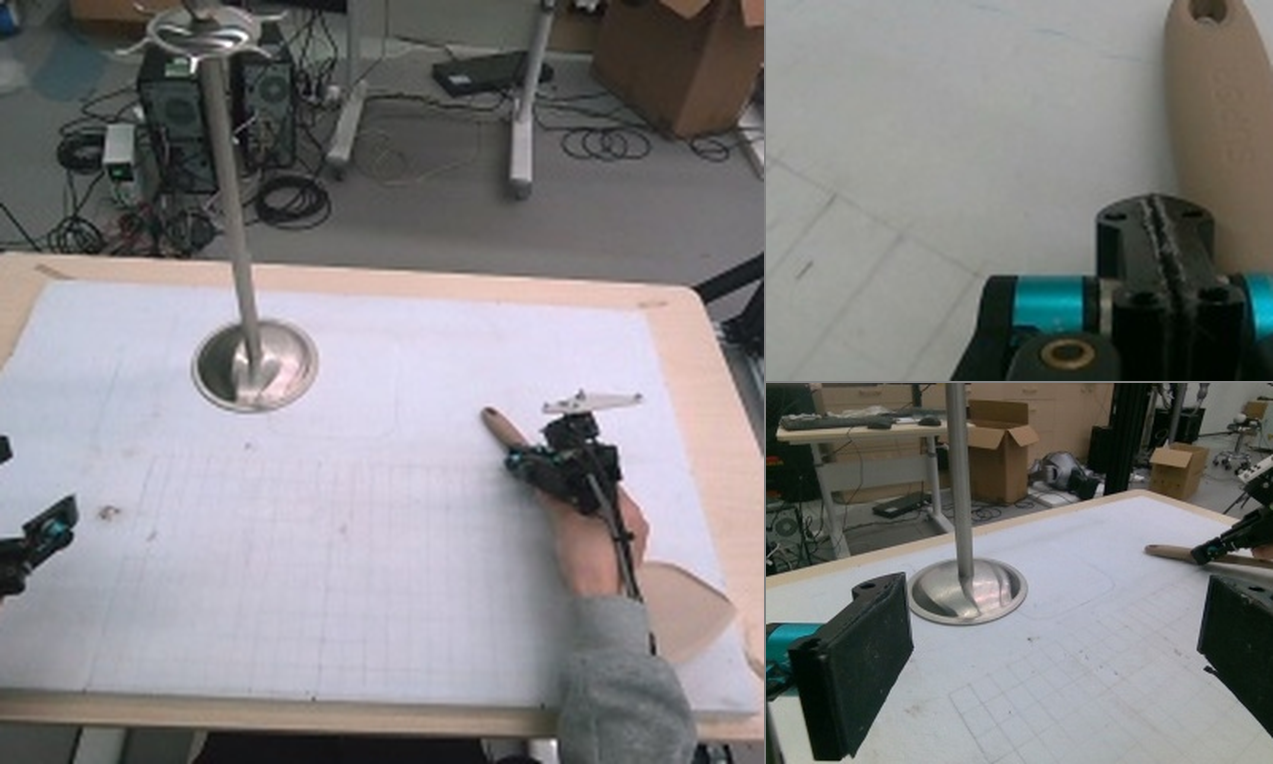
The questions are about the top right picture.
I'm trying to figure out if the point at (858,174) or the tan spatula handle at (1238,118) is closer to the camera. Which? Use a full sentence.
When the point at (858,174) and the tan spatula handle at (1238,118) are compared by distance to the camera, the closer is the tan spatula handle at (1238,118).
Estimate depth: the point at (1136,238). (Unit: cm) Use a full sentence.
The depth of the point at (1136,238) is 8.7cm.
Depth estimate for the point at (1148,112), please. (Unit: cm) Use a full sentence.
The distance from the camera to the point at (1148,112) is 13.6cm.
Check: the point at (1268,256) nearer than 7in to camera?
yes
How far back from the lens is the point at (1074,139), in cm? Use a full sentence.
From the lens, the point at (1074,139) is about 13.6cm away.
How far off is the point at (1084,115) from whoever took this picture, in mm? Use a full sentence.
In camera coordinates, the point at (1084,115) has a depth of 139mm.
